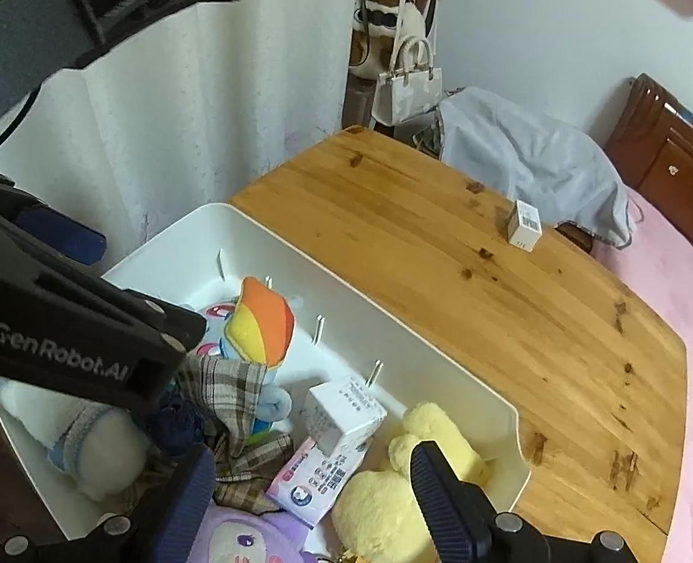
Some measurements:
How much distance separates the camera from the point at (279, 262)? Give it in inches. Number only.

11

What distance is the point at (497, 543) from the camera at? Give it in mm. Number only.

64

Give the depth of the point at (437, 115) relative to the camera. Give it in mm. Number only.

806

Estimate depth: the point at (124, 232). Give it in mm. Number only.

447

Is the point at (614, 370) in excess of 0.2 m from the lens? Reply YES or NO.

YES

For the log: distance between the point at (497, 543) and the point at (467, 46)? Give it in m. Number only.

1.24

